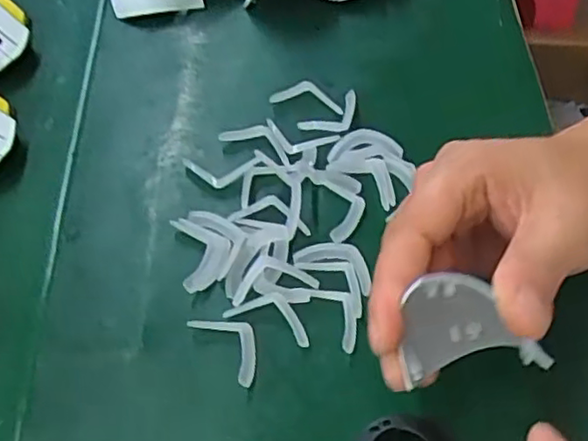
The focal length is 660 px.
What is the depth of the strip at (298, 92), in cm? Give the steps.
Opposite edges: (269, 98), (342, 110)
True size ≈ 4.9 cm
Size in the image = √((342 - 269)² + (110 - 98)²) = 74 px
Distance from the camera = focal length · true size / size in the image = 660 · 4.9 / 74 = 43.7 cm
